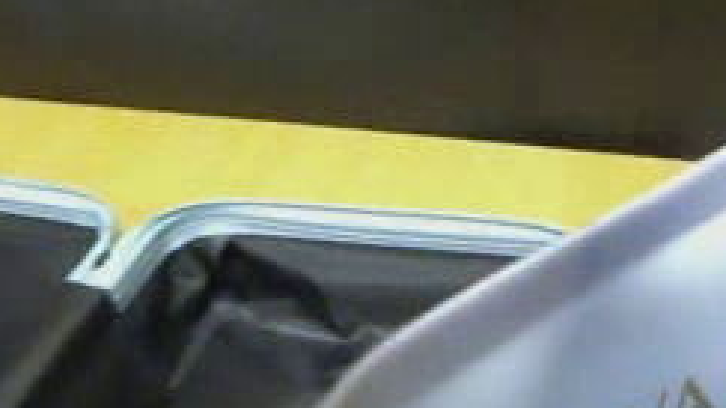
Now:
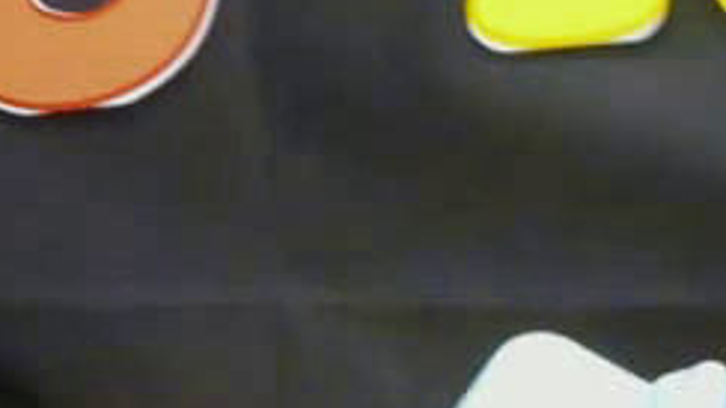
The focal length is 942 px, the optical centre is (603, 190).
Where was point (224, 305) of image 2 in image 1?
out of view
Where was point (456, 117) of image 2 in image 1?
out of view
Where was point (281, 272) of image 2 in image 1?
out of view
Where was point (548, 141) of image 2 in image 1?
out of view
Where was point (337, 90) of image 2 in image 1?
out of view
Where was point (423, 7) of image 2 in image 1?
out of view
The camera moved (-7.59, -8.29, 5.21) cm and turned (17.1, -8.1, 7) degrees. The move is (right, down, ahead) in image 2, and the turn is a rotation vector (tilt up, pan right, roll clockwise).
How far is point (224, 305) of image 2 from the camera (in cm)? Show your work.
In image 1: out of view, so can't triangulate
Depth by eye ≈ 55.6 cm
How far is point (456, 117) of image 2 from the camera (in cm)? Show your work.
In image 1: out of view, so can't triangulate
Depth by eye ≈ 50.4 cm
